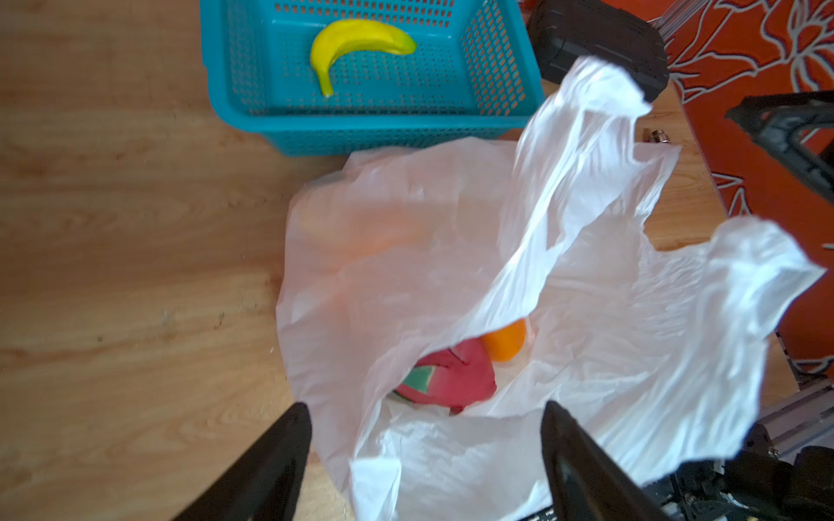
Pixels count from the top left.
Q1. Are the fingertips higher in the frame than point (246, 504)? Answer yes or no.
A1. yes

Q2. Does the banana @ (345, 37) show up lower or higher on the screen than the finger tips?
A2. higher

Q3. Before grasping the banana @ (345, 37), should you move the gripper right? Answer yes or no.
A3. no

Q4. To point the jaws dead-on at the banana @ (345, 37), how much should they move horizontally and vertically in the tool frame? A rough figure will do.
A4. 10 centimetres left, then 15 centimetres up

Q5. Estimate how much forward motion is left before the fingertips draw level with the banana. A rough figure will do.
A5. 40 centimetres

